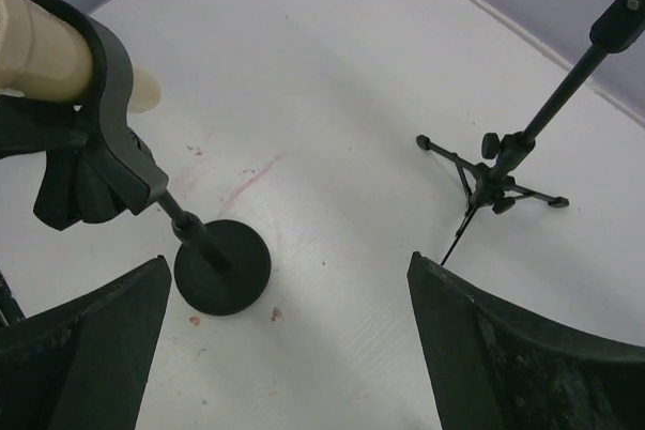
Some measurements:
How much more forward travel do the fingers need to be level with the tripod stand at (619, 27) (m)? about 0.119 m
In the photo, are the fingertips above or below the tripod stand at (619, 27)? below
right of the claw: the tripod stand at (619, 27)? yes
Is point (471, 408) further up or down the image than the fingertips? down
